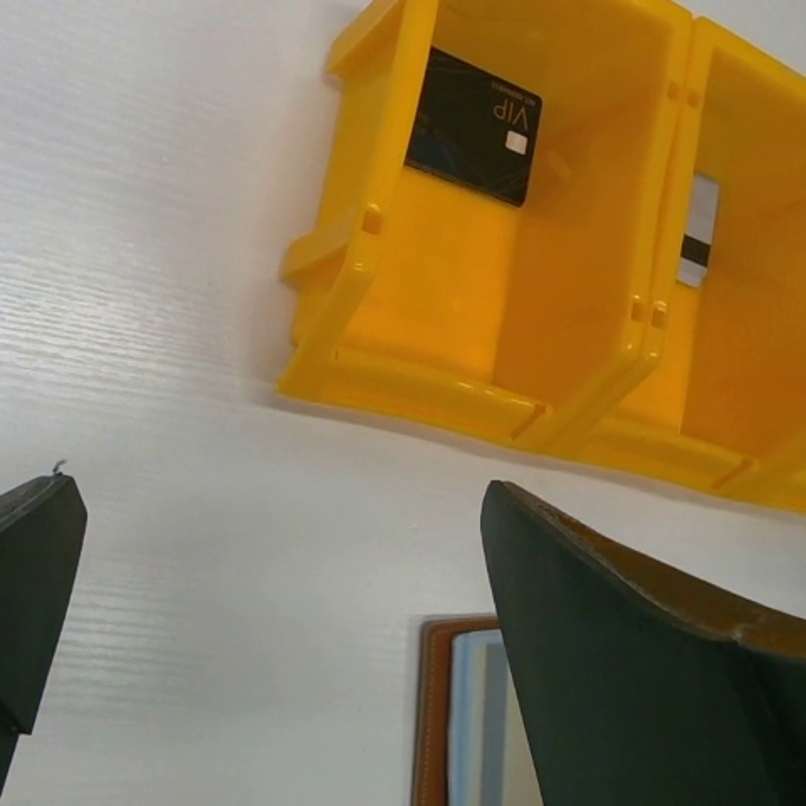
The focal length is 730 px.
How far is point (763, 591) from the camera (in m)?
0.41
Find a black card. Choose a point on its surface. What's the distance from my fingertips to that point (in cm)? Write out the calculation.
Where the fingertips would meet: at (278, 492), depth: about 14.9 cm
Black card: at (477, 116), depth: about 32.4 cm
Forward = object depth - fingertip depth = 32.4 - 14.9 = 17.5 cm
Right of the fingertips: about 8.3 cm
Down from the fingertips: about -14.8 cm
Total distance = sqrt(forward^2 + right^2 + down^2) = sqrt(17.5^2 + 8.3^2 + (-14.8)^2) = 24.4 cm
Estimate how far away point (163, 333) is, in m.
0.28
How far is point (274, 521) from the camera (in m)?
0.30
